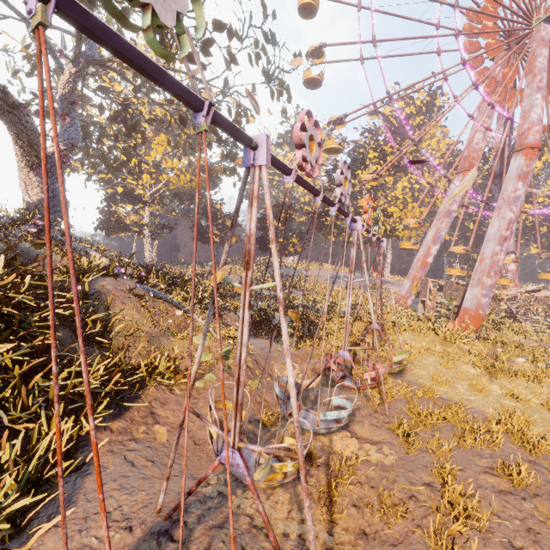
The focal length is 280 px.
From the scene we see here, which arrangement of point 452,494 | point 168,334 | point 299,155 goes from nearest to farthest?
point 299,155
point 452,494
point 168,334

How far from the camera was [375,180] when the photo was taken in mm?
24109

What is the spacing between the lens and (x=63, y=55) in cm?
1485

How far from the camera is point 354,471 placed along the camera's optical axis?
6238mm

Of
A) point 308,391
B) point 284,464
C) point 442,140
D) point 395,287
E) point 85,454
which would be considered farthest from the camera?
point 442,140

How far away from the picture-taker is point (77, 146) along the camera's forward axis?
15.6 m

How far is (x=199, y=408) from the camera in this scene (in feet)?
28.6

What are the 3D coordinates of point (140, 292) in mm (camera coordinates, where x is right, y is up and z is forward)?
(-5861, -768, 11984)

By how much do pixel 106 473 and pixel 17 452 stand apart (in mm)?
1630

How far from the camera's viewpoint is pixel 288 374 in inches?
140

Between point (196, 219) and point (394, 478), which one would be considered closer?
point (196, 219)

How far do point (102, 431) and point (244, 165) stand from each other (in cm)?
727

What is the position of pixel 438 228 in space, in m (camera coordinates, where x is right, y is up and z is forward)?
(17.03, 4.87, 28.61)

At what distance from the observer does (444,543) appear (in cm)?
453

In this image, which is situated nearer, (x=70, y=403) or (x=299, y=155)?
(x=299, y=155)

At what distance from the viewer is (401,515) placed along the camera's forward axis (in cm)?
545

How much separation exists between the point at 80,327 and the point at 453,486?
743 centimetres

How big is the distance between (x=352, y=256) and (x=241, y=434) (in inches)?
241

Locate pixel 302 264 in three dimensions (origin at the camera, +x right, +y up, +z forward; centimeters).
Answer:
(642, 255, 6519)

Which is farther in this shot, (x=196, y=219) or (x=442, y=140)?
(x=442, y=140)

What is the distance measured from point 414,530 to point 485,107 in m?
36.3

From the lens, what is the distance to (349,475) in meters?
6.18

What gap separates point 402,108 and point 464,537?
63.0 metres
